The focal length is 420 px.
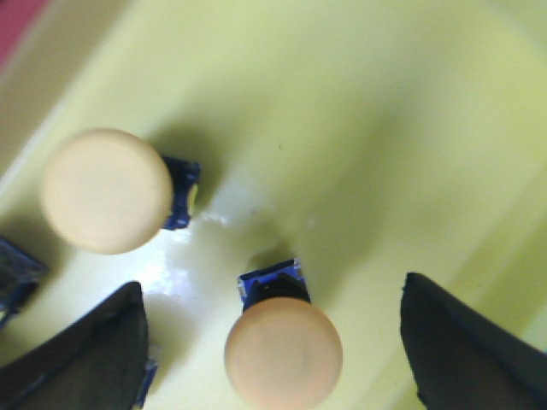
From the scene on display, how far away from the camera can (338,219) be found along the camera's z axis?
20.9cm

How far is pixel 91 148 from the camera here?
12.7cm

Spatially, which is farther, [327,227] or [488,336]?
[327,227]

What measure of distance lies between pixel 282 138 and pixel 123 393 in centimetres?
13.7

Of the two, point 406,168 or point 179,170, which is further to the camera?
point 406,168

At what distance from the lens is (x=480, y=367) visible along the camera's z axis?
7.6 cm

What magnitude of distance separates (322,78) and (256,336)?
0.132 meters

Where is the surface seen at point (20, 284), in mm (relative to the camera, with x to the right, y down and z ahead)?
(-109, 39, 185)

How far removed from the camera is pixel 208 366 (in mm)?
209

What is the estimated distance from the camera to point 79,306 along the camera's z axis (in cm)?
20.6

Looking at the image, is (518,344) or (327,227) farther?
(327,227)

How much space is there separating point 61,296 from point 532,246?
0.750 feet

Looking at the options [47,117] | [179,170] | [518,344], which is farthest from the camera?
[47,117]

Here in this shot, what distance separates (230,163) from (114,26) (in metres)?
0.084

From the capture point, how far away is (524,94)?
0.686ft

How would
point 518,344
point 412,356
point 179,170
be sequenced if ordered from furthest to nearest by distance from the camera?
1. point 179,170
2. point 412,356
3. point 518,344

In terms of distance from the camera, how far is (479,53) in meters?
0.207

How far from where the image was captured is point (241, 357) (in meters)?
0.123

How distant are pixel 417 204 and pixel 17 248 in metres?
0.194

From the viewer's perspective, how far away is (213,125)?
205 millimetres

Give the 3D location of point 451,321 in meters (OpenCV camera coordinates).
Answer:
(0.037, 0.026, 0.088)

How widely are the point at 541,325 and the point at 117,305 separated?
0.589 feet

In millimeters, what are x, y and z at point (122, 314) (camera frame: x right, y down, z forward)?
(-33, 27, 95)
